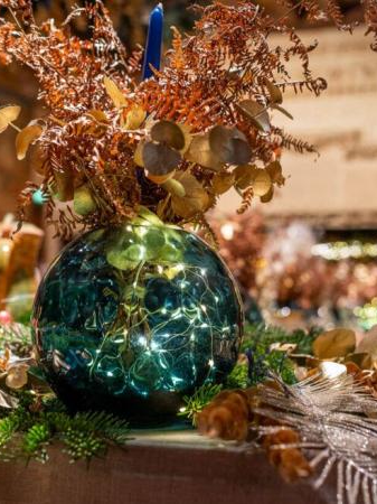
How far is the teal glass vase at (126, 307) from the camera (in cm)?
60.4
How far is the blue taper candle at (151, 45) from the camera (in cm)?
69.4
